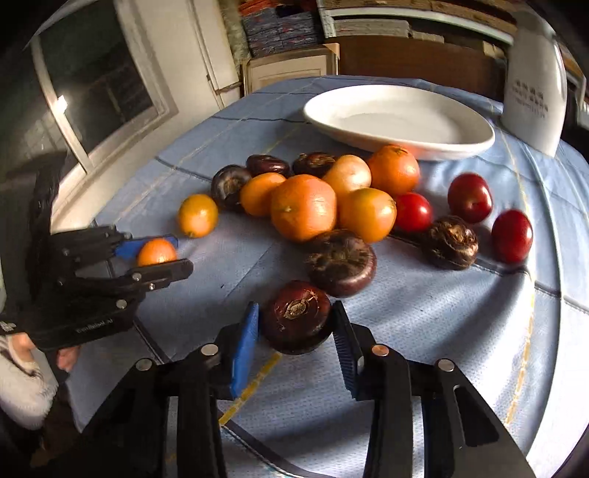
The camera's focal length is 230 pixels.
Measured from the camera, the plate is 11 inches away.
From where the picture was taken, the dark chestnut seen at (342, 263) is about 5 inches away.
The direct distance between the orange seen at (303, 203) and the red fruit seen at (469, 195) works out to 5 inches.
